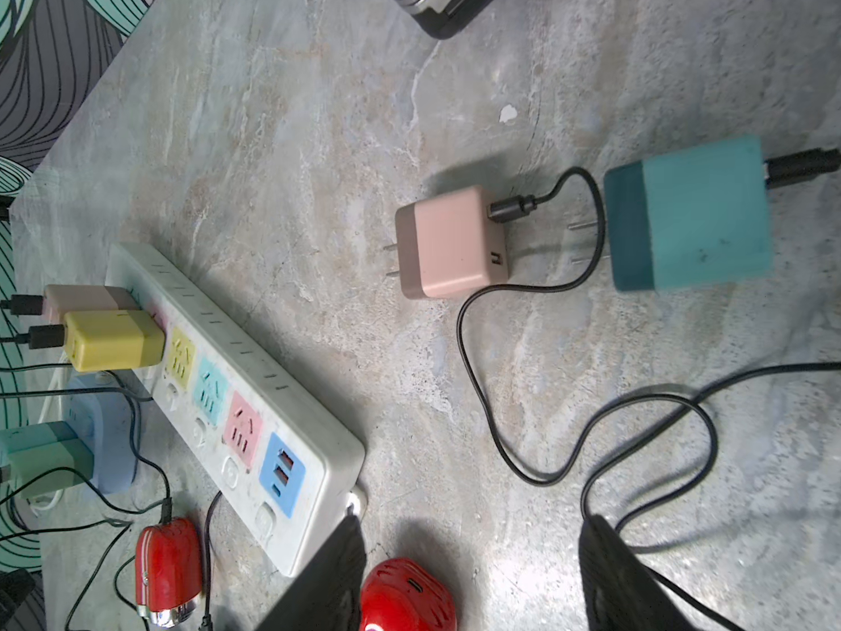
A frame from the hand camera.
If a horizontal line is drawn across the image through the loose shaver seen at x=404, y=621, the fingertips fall above it.
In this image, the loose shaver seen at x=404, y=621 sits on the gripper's left.
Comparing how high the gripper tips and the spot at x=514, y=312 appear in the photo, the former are lower.
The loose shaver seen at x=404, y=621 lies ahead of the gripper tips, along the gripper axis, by 38 millimeters.
